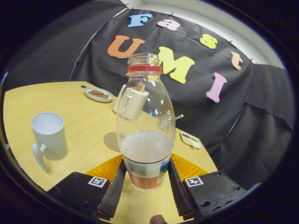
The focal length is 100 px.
Comparing the small white dish at pixel (190,139) with the wooden table at pixel (81,118), the nearer to the camera is the wooden table.
Relative to the small plate at pixel (99,94), the point at (188,59) is further back by 12.0 cm.
When the round brown coaster at pixel (111,141) and the point at (130,148) are compared by distance to the camera, the closer is the point at (130,148).
